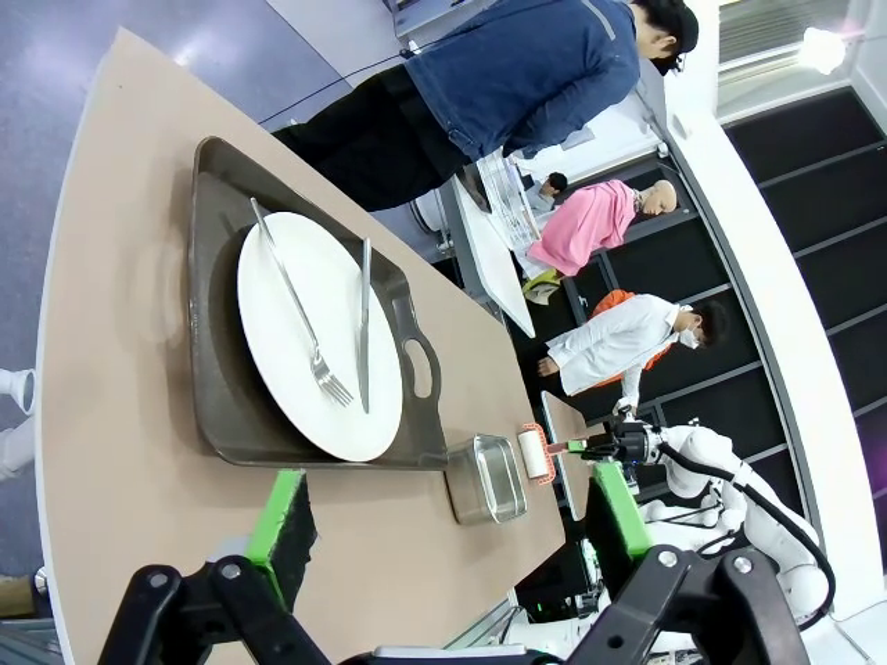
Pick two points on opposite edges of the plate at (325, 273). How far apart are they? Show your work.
Actual span ≈ 24.9 cm
Edges: (267, 216), (371, 459)
Span in the image = sqrt((371 - 267)^2 + (459 - 216)^2) = 264 px
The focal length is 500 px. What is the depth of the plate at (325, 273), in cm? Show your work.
Depth = focal length * actual span / span in the image = 500 * 24.9 / 264 = 47.2 cm
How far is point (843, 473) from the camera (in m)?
3.085
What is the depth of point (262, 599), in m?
0.087
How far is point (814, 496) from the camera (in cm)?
319.8
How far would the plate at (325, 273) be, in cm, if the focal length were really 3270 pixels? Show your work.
Depth = focal length * actual span / span in the image = 3270 * 24.9 / 264 = 308.4 cm
